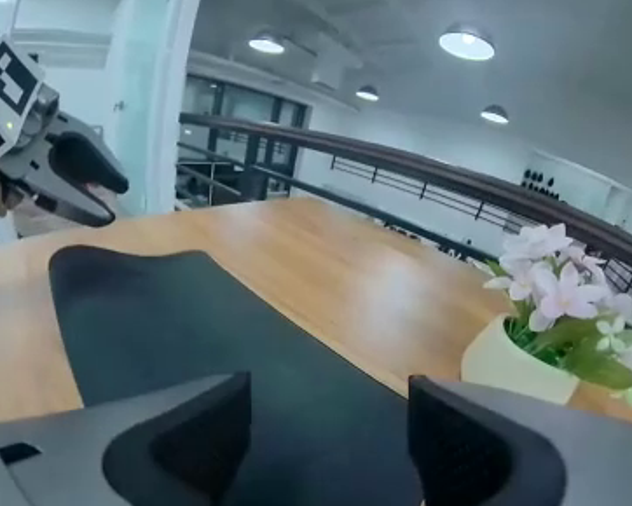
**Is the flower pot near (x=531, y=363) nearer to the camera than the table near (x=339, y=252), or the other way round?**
The flower pot.

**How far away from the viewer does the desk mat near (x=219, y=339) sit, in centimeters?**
25.9 centimeters.

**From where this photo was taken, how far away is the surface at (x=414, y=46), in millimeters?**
3534 millimeters.

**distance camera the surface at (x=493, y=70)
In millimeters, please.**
3322 millimeters.

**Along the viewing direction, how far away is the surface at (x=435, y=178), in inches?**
31.1 inches.

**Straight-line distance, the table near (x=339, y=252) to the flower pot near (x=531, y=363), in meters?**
0.372 meters.

